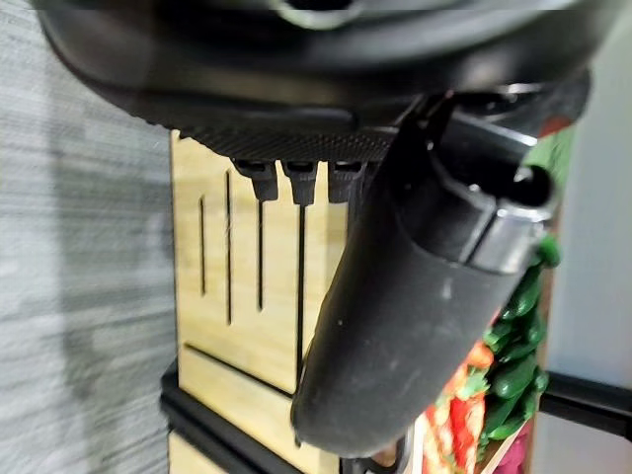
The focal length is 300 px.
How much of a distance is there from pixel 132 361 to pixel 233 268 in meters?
0.376

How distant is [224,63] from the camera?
4.4 cm

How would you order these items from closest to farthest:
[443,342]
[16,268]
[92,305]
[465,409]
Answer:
[443,342] → [465,409] → [16,268] → [92,305]

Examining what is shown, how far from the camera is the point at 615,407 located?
2.295 ft

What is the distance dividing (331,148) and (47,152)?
29.05 inches

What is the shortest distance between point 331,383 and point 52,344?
773mm

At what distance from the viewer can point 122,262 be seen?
0.671 m

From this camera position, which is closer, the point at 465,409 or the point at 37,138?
the point at 465,409

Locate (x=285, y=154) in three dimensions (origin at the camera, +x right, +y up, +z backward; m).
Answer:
(-0.013, 0.028, -0.088)

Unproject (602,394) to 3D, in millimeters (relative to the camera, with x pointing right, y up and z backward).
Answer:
(664, -356, -724)

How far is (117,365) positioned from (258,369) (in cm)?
37.2

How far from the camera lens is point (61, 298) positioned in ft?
1.953

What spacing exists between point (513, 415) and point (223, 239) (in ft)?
2.040

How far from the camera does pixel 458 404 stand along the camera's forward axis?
1.322ft

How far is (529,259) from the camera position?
5.5 centimetres

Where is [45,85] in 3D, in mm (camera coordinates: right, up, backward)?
(-535, 307, -551)

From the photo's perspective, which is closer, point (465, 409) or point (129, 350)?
point (465, 409)

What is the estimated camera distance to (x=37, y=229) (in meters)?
0.558

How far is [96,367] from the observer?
648 millimetres

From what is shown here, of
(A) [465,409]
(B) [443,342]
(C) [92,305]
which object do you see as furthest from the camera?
(C) [92,305]

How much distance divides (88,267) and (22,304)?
120 mm

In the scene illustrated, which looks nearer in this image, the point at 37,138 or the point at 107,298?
the point at 37,138

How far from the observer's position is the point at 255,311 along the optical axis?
1.806 ft
